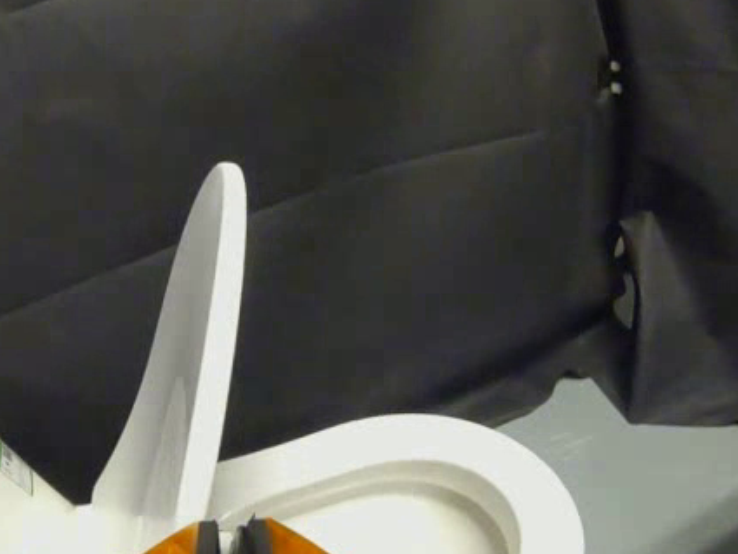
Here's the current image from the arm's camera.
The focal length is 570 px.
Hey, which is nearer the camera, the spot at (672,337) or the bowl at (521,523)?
the bowl at (521,523)
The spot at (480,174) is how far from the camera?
85.2 cm
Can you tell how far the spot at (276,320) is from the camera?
79.6 cm
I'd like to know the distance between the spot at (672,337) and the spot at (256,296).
89.4 cm
